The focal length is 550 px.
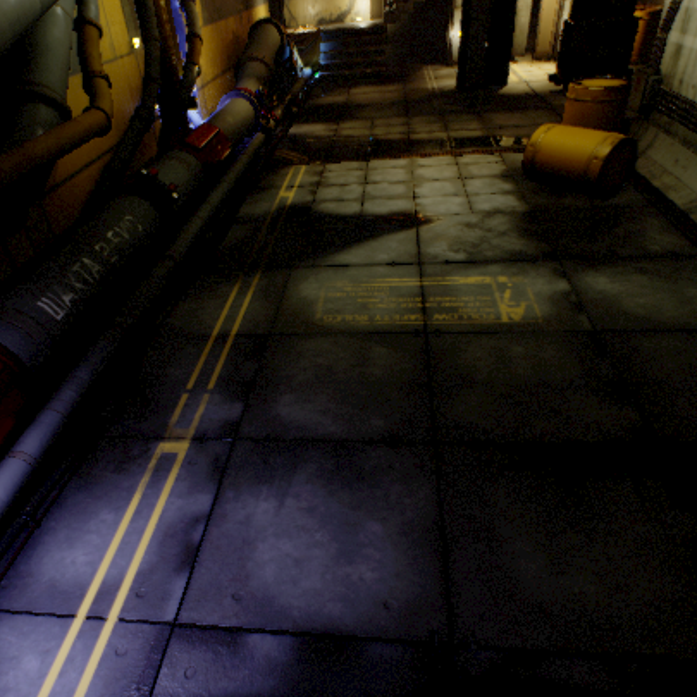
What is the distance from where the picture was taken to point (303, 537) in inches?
132

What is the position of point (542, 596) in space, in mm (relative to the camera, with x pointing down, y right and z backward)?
(1362, 1052, -3006)

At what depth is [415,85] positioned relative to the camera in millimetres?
15794

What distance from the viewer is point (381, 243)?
7067 mm

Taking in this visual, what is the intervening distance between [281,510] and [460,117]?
10910 mm

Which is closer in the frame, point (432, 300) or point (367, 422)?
point (367, 422)

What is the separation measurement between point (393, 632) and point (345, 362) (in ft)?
8.26

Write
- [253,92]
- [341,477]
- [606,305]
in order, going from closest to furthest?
[341,477] → [606,305] → [253,92]

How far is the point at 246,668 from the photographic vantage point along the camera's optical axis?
8.82 ft

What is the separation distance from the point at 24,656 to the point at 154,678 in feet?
2.50

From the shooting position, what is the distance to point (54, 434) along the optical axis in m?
3.92

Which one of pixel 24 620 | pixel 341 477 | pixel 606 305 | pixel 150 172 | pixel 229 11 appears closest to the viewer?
pixel 24 620

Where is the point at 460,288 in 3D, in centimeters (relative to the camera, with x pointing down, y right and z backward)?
(-61, 116, -598)

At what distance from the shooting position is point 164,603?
300 cm

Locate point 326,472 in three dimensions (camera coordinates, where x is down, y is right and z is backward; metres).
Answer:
(0.88, -0.17, -3.82)

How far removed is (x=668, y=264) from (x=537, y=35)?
13.9 meters

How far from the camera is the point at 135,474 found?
12.7 feet

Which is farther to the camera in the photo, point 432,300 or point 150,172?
point 150,172

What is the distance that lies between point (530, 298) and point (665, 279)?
1.40 meters

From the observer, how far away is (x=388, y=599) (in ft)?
9.85

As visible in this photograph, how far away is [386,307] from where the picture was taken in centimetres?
573

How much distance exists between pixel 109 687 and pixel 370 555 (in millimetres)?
1570

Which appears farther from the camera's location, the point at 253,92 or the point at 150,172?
the point at 253,92
